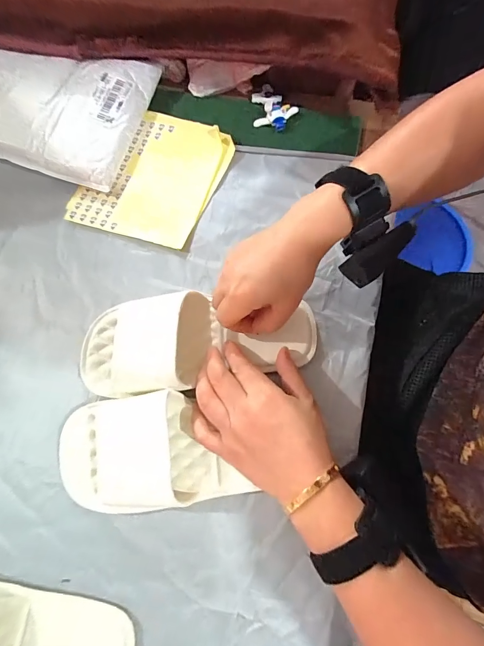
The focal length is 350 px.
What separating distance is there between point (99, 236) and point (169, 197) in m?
0.10

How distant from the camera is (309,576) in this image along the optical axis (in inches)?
12.02

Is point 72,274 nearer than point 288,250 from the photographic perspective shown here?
No

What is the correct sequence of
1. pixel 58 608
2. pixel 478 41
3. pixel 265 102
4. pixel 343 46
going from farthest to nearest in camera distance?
pixel 478 41, pixel 265 102, pixel 343 46, pixel 58 608

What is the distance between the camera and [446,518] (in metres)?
0.34

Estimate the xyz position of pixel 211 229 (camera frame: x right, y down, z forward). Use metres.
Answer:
(-0.036, -0.111, 0.407)

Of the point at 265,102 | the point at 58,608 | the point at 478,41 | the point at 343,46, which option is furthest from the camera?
the point at 478,41

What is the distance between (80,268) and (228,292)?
20.8 centimetres

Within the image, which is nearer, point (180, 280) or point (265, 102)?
point (180, 280)

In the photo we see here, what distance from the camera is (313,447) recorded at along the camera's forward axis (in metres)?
0.28

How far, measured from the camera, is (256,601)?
30.3cm

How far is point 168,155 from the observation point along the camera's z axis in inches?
17.33

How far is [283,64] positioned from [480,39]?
1.10 meters

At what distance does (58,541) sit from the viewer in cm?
32.6

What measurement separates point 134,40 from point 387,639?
648mm

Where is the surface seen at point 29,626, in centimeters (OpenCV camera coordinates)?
(-17.8, 25.5, 30.5)

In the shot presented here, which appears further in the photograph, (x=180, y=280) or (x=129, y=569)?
(x=180, y=280)

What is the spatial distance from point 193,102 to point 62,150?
184 mm

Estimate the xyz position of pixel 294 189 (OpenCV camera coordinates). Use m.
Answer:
(0.064, -0.164, 0.418)

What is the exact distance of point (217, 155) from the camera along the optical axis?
430 mm

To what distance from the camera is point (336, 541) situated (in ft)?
0.84

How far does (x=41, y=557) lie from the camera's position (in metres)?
0.32

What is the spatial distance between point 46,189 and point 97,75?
163mm
